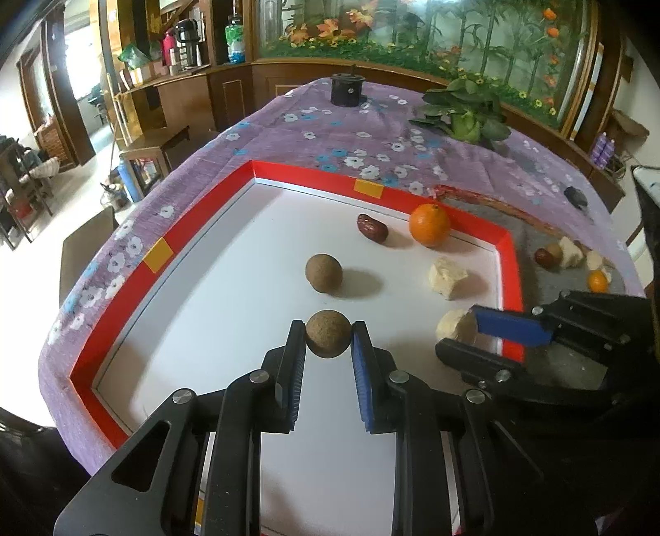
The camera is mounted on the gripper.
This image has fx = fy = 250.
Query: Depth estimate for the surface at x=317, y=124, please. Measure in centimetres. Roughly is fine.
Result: 35 centimetres
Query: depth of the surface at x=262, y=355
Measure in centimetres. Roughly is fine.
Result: 14 centimetres
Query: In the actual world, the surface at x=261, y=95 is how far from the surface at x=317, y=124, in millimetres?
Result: 1138 millimetres
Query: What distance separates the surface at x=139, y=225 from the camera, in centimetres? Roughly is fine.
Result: 20 centimetres
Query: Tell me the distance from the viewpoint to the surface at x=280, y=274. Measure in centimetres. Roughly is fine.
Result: 18 centimetres
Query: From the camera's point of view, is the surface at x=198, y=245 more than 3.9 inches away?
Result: yes
